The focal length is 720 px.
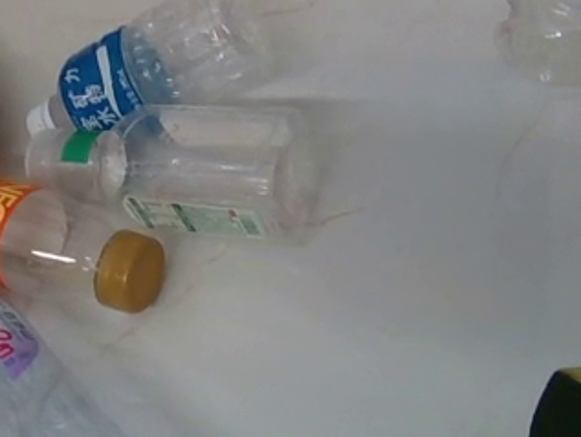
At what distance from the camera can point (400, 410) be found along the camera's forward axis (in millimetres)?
322

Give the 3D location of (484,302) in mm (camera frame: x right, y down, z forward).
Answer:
(84, 36, 340)

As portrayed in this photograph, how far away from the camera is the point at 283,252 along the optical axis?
1.234 feet

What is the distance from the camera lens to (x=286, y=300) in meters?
0.36

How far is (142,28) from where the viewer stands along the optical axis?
404 mm

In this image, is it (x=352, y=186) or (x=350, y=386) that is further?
(x=352, y=186)

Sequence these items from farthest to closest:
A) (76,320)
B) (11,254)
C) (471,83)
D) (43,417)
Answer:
(471,83) → (76,320) → (11,254) → (43,417)

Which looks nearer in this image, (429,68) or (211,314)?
(211,314)

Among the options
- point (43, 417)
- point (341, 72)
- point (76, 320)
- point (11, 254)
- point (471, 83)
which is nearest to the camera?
point (43, 417)

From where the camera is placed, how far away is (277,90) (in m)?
0.44

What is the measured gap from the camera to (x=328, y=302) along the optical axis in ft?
1.17

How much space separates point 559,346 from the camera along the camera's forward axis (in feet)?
1.06

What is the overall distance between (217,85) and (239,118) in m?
0.05

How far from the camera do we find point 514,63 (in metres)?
0.40

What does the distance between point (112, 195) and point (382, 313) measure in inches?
5.91

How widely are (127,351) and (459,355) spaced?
0.517ft

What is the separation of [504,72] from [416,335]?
0.520ft

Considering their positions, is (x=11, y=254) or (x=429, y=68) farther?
(x=429, y=68)

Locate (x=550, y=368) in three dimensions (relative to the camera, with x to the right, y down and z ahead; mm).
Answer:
(103, 59, 318)

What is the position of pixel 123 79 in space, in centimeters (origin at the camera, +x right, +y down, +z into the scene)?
(-9.5, -7.9, 40.0)

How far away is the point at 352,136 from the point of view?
407 mm

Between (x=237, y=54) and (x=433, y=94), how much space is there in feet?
0.36

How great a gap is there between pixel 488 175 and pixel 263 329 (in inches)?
5.28
